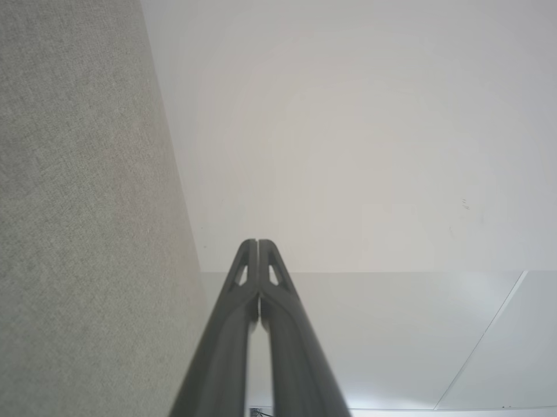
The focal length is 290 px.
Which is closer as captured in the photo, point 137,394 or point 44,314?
point 44,314

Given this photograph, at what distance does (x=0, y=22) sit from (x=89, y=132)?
78mm

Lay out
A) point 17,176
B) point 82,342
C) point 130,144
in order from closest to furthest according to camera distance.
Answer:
point 17,176
point 82,342
point 130,144

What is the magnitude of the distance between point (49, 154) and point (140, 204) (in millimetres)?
112

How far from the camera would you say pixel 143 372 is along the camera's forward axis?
0.898ft

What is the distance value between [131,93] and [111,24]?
0.057 m

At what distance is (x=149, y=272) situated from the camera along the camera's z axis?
0.934ft

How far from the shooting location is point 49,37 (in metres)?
0.155

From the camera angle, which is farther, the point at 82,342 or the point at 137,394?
the point at 137,394

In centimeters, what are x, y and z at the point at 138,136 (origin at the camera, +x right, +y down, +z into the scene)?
(-13.6, -7.0, 26.7)

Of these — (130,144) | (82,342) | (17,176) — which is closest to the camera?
(17,176)

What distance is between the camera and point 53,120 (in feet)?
0.524

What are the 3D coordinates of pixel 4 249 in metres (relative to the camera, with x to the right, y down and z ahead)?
(-0.134, 0.021, 0.129)

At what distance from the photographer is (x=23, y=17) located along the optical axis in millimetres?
137

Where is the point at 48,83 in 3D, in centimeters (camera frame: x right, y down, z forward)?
(-13.6, -7.5, 15.5)

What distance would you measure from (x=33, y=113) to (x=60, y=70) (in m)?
0.040

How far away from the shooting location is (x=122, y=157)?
0.774 feet

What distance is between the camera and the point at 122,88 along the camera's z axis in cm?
23.9

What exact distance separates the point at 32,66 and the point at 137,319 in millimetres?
219

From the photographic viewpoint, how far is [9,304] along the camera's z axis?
0.132 meters

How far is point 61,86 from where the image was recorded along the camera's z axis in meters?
0.166

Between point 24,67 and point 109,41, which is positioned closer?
point 24,67

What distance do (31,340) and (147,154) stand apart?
193 mm
